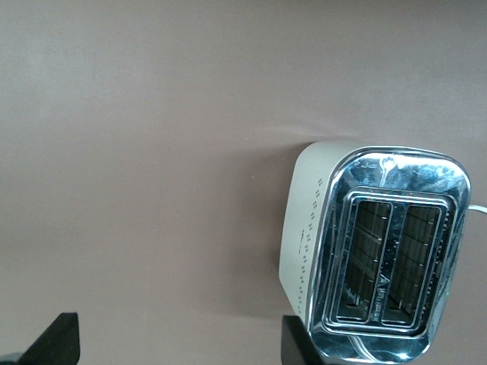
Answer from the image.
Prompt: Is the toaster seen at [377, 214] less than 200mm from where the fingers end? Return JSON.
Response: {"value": false}

